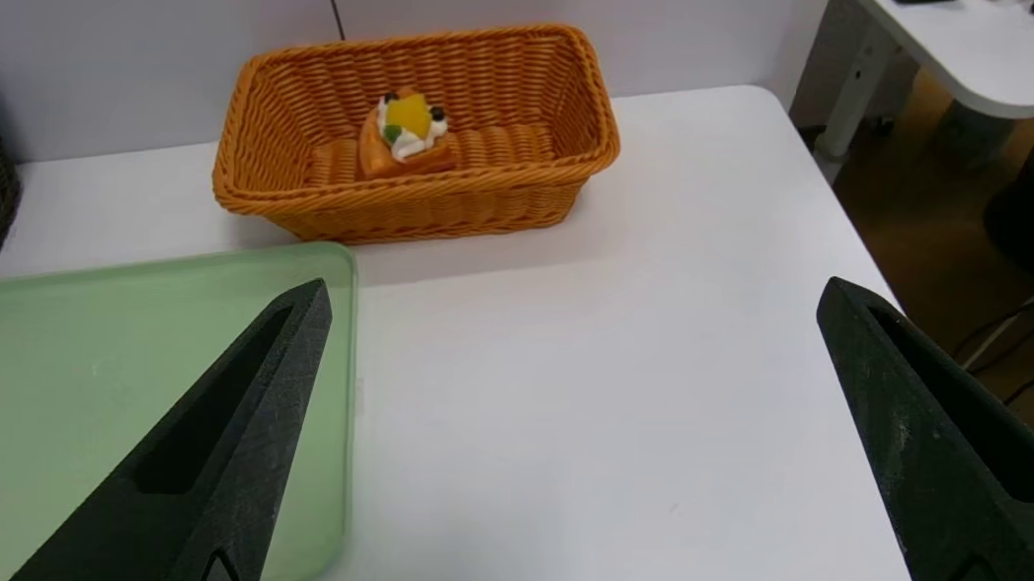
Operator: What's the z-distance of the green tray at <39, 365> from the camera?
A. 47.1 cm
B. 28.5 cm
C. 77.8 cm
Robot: A
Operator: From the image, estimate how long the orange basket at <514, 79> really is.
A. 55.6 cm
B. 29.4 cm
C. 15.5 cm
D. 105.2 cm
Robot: B
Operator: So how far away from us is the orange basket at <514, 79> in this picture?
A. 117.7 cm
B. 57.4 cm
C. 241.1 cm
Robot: B
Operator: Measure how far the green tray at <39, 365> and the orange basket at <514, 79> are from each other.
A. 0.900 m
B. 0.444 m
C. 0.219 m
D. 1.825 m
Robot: B
